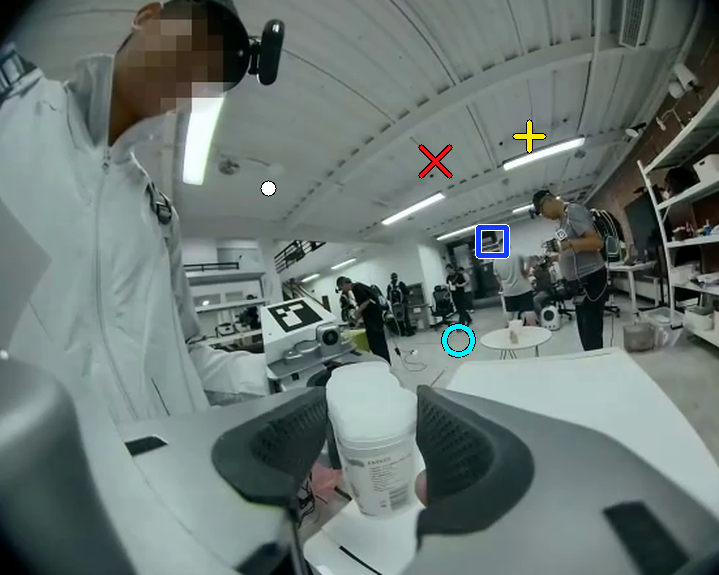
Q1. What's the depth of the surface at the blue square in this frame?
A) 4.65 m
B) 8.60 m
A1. A

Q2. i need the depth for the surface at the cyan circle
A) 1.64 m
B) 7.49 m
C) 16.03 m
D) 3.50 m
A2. D

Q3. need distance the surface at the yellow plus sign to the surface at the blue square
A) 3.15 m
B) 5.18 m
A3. A

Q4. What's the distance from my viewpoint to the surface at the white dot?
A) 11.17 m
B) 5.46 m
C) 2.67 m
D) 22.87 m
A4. C

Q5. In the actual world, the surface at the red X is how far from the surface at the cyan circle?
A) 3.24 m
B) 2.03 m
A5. A

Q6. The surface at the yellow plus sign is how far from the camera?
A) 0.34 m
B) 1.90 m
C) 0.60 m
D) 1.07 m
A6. B

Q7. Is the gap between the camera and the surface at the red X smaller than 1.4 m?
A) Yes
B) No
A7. B

